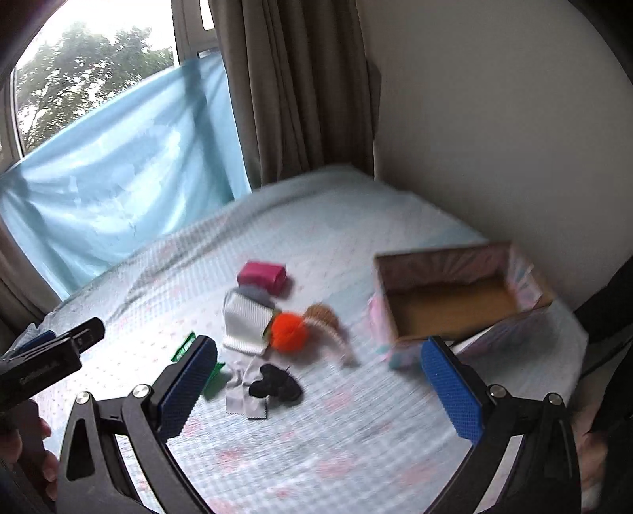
Q: What is the depth value of the spot at (248, 352)? I need it in centimetres.
A: 41.4 centimetres.
Q: At which pixel can you see the box, and how far away, in centimetres? Not visible? Then just say "absent".
A: (455, 305), 40.0 centimetres
Q: Which one is less deep in the scene, the spot at (208, 238) or the spot at (195, 316)?
A: The spot at (195, 316) sits closer.
